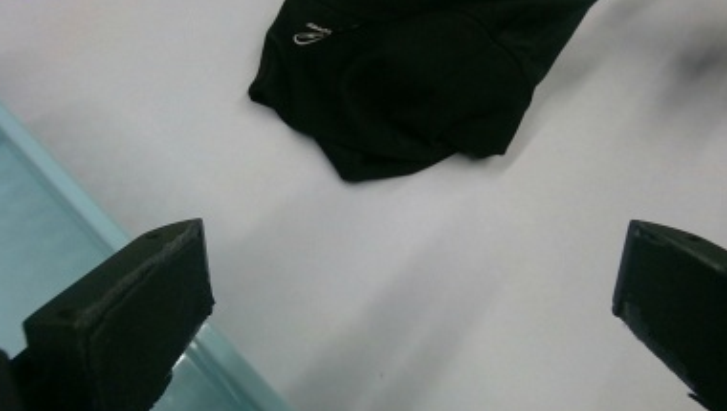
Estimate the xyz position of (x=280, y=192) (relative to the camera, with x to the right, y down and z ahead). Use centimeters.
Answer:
(-4.9, -0.8, 24.7)

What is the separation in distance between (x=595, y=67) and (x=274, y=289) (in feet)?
1.001

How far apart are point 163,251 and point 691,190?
32.4 centimetres

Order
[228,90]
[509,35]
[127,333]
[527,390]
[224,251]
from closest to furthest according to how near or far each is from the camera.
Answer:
1. [127,333]
2. [527,390]
3. [224,251]
4. [509,35]
5. [228,90]

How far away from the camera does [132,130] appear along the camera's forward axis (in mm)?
262

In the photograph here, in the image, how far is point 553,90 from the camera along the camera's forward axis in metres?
0.313

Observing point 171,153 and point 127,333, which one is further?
point 171,153

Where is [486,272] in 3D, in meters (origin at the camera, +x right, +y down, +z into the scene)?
(0.069, 0.037, 0.229)

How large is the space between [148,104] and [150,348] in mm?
249

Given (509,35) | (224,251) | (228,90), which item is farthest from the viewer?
(228,90)

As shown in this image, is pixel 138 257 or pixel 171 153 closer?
pixel 138 257

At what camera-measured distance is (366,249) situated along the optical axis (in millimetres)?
231

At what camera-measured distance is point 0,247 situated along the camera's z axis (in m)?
0.208

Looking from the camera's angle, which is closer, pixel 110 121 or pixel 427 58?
pixel 427 58

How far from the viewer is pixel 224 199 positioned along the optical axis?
0.240 meters

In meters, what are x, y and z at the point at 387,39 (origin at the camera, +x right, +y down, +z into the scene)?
(0.014, -0.094, 0.235)

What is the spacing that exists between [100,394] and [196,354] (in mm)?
136

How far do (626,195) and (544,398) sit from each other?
14.8cm

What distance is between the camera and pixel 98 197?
0.772 ft

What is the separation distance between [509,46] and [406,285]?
0.501 ft

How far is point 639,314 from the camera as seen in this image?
0.083 metres

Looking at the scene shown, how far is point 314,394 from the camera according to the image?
189 mm

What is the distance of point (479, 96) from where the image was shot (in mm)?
239
